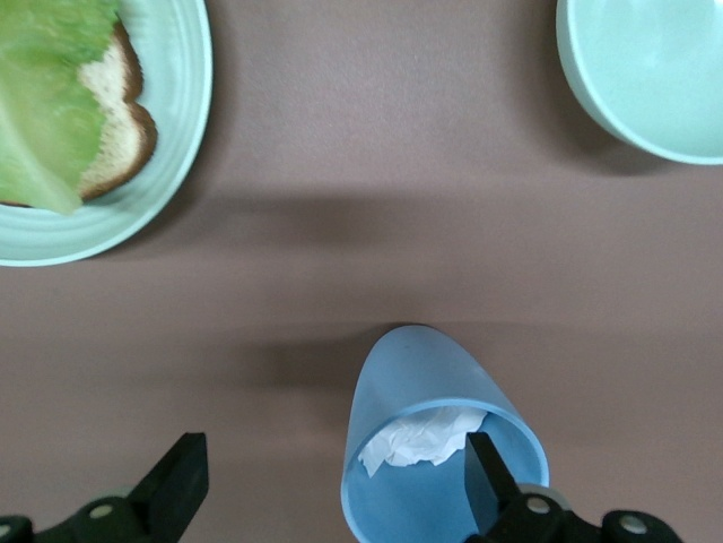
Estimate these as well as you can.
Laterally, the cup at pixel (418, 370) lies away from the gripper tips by 3.3 cm right.
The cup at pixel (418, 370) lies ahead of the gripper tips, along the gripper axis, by 2.5 cm.
